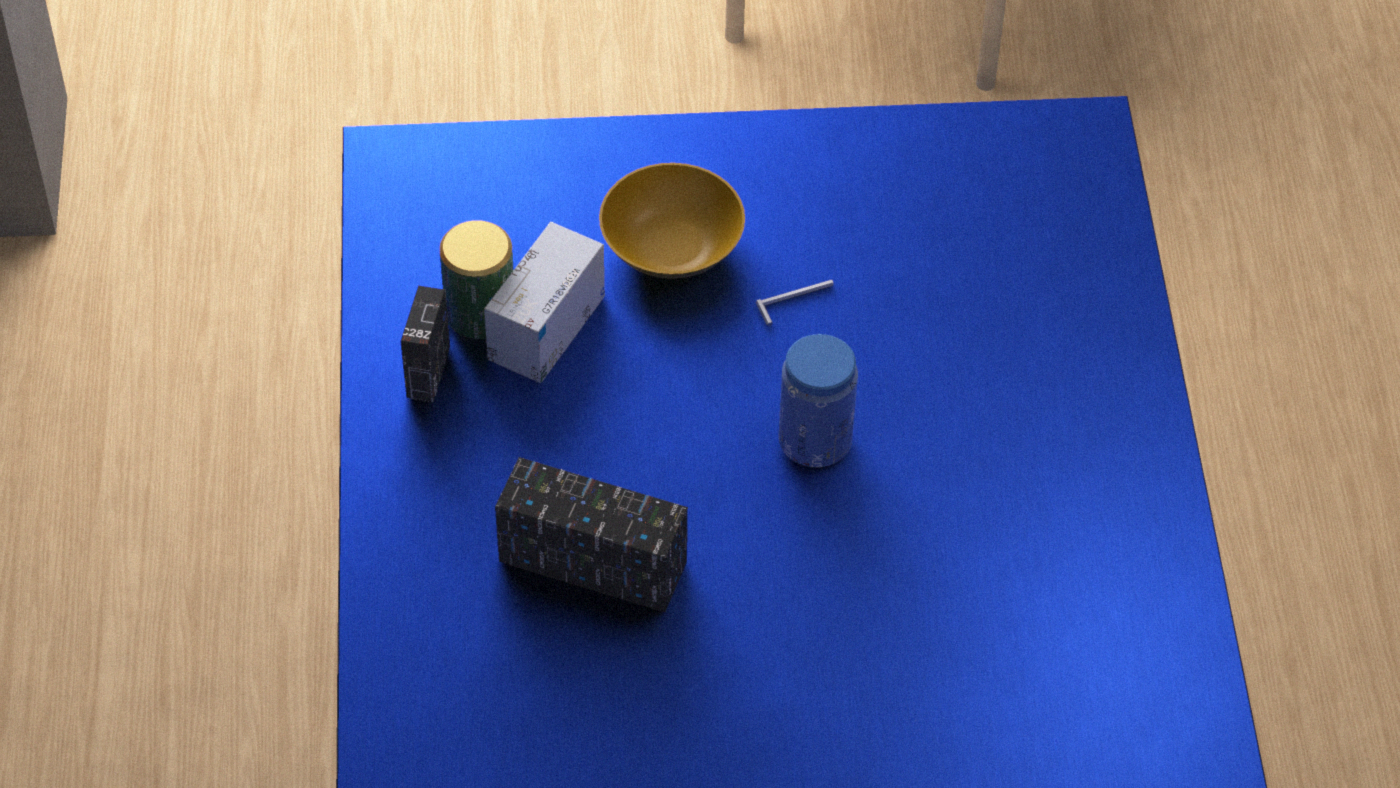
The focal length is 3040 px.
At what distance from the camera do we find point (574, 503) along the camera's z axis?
290.5cm

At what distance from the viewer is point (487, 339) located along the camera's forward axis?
3.101m

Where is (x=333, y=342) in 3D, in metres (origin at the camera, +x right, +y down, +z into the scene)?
(-0.502, -0.071, 4.166)

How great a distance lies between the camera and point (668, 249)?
3.217 m

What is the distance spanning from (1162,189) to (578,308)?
58.01 inches

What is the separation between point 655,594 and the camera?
9.596ft

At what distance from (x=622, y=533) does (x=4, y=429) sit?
1.465 metres

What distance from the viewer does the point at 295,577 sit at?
3.932 meters

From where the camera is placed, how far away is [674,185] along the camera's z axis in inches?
127.70

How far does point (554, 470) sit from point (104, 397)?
1.352 m

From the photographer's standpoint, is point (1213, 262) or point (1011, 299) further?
point (1213, 262)

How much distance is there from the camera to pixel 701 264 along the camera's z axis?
320.0 centimetres

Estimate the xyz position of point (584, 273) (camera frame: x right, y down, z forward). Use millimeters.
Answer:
(-118, -123, 3098)

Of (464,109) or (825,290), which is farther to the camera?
(464,109)

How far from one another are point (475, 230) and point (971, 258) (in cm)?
53.2

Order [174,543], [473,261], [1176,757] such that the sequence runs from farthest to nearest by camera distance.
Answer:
[174,543], [473,261], [1176,757]

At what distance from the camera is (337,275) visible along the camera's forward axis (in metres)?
4.238
